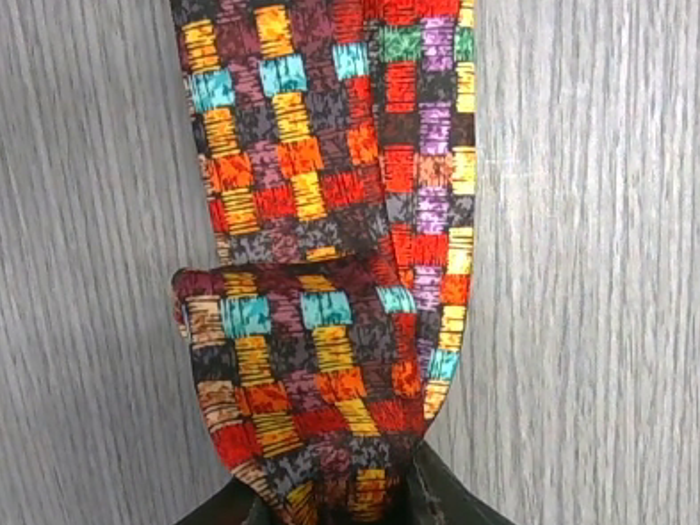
Fingertips: closer than 14 cm to the fabric at (325, 43)? Return a boolean.
true
